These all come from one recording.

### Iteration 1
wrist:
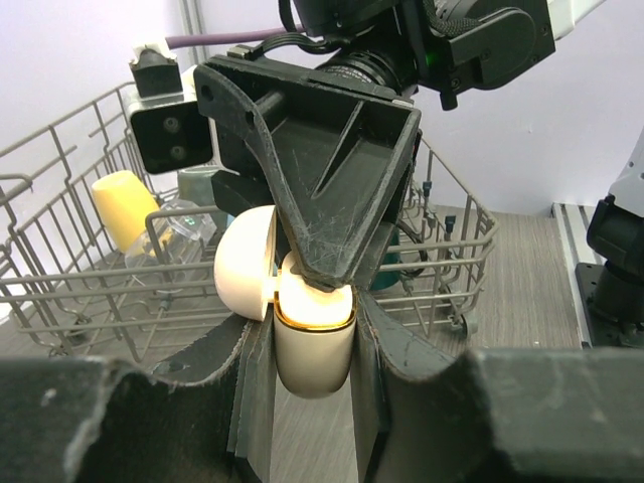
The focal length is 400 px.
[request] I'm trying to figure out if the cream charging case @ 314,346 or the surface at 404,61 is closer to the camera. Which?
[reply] cream charging case @ 314,346

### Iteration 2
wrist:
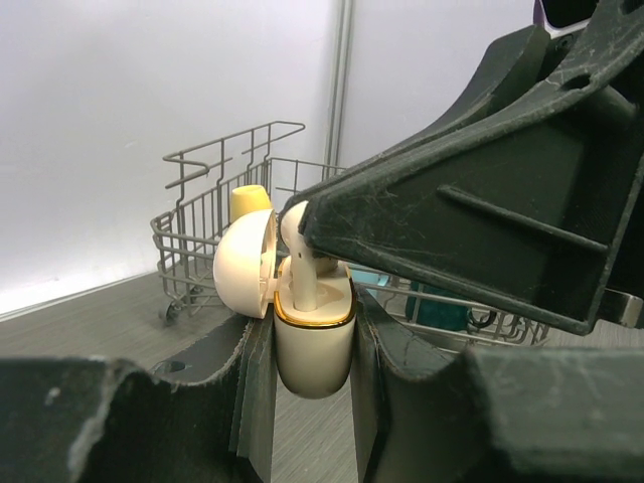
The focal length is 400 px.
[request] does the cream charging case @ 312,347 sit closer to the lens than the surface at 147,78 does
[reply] yes
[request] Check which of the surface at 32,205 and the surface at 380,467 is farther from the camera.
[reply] surface at 32,205

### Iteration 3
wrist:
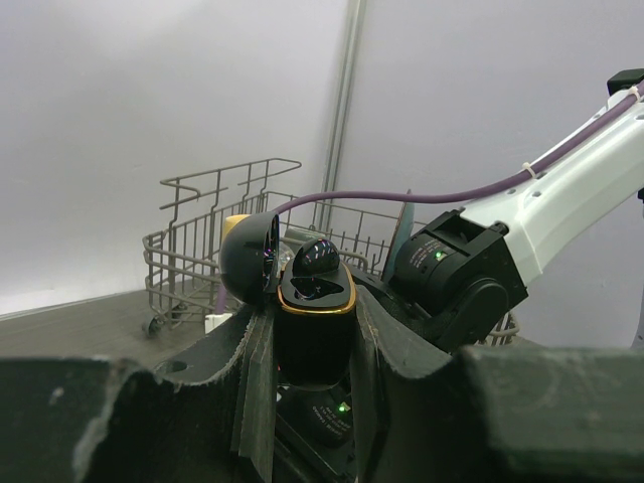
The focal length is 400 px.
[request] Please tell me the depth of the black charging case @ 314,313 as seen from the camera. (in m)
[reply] 0.11
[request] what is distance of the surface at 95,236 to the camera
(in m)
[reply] 0.68
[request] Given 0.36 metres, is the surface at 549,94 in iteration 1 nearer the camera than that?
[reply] no

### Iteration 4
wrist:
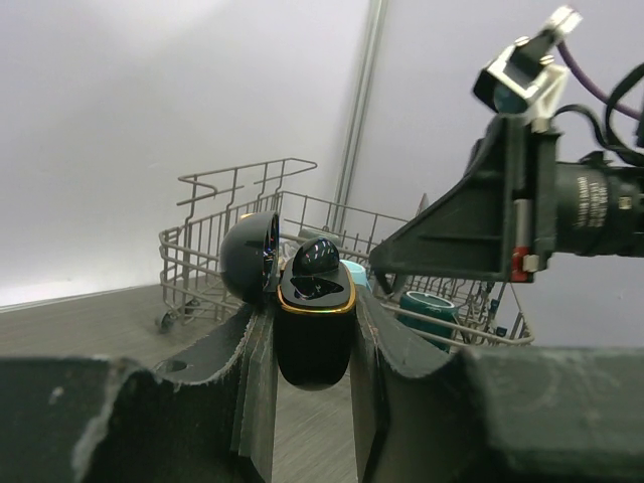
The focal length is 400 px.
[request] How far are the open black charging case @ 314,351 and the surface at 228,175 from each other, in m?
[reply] 0.74
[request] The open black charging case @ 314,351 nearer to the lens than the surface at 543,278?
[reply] yes
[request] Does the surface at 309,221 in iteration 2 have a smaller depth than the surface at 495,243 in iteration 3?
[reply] yes
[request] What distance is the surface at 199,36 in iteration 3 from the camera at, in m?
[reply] 0.70
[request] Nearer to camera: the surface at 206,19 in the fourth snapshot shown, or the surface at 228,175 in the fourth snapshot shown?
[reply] surface at 206,19 in the fourth snapshot shown
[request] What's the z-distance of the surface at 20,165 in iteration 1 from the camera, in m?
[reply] 0.56
